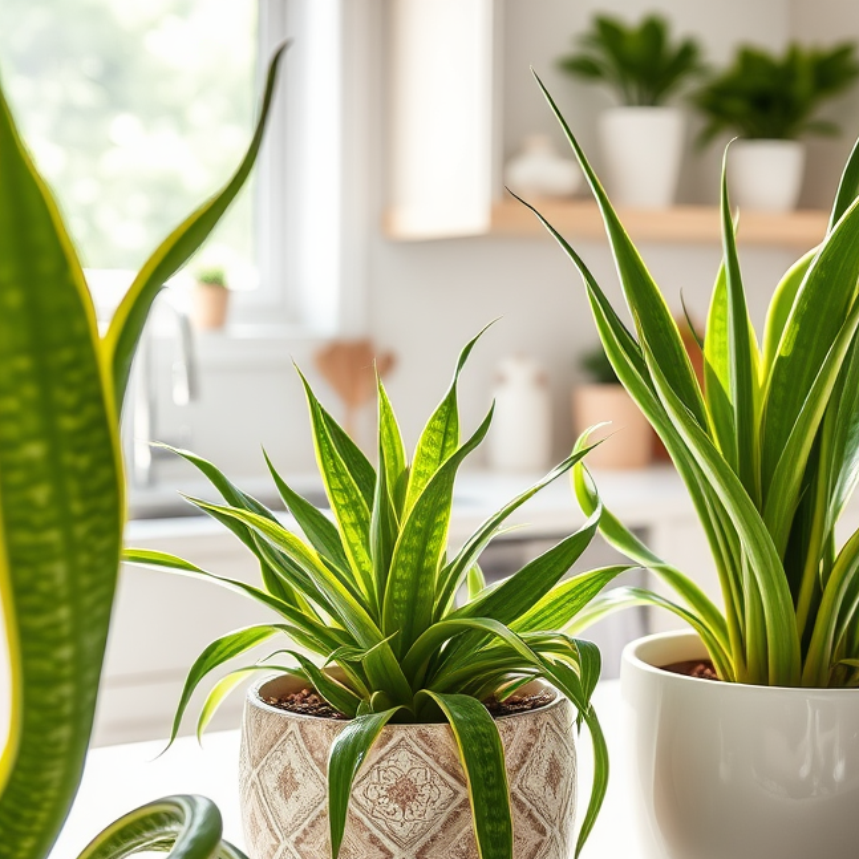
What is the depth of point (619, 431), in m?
3.199
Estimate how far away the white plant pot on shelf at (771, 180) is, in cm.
330.7
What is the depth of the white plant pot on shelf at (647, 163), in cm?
313.1
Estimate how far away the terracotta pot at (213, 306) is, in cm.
294.1
